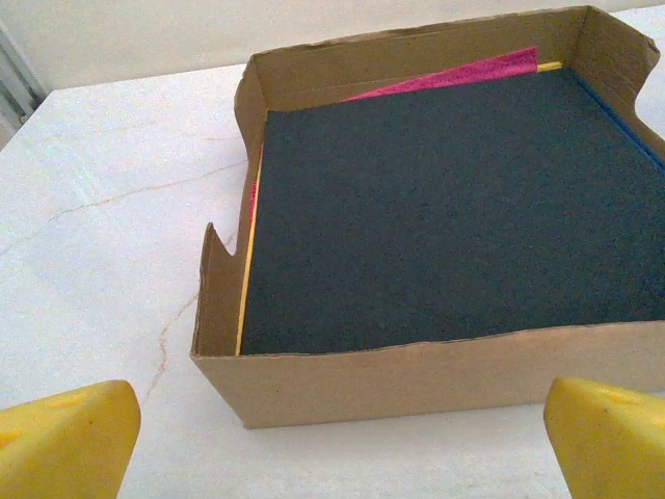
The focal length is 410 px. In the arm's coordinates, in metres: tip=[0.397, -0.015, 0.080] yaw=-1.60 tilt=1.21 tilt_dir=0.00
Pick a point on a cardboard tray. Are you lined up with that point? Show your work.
Cardboard tray: pixel (416, 379)
Where the gripper would land, going straight down: (358, 480)
Offset right in the picture ≈ 0.021 m
Offset up in the picture ≈ 0.018 m
Picture right, in the arm's axes = (cos(yaw), sin(yaw)) = (cos(-1.60), sin(-1.60)) = (-0.029, -1.000)
Picture up, in the arm's axes = (-sin(yaw), cos(yaw)) = (1.000, -0.029)
Move = offset right × picture right + offset up × picture up = 0.021 × (-0.029, -1.000) + 0.018 × (1.000, -0.029) = (0.017, -0.022) m
New position = tip + move = (0.397, -0.015) + (0.017, -0.022) = (0.414, -0.037) m
Distance to move = √(0.017² + (-0.022)²) = 0.028 m
Lined up (within 0.02 m)? 0.028 ≥ 0.02, so no
